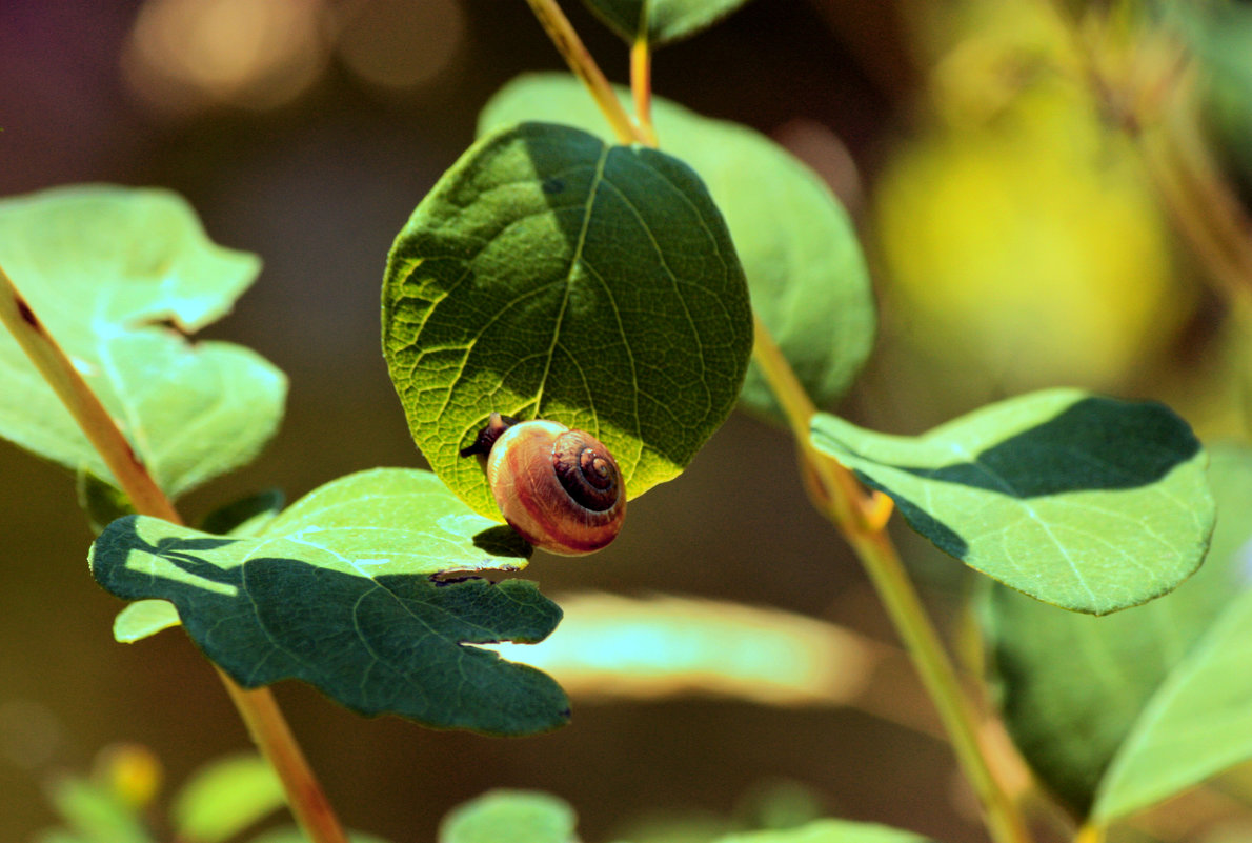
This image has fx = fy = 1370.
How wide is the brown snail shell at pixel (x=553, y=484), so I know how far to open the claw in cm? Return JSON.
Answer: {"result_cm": 1.3}
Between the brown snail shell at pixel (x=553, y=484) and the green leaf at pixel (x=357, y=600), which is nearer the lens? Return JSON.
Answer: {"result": "green leaf"}
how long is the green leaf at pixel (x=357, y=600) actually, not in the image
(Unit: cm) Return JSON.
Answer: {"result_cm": 4.2}
